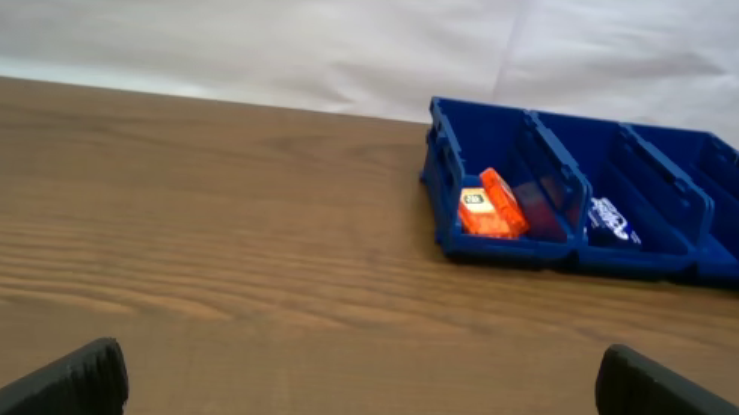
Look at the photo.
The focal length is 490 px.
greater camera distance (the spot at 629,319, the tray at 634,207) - The tray at 634,207.
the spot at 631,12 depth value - 0.561 m.
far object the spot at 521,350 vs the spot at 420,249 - The spot at 420,249.
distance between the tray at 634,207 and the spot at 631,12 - 0.254 m.
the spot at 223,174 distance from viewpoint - 0.460 m.
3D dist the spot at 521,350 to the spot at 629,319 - 0.106 m.
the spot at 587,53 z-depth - 0.584 m.
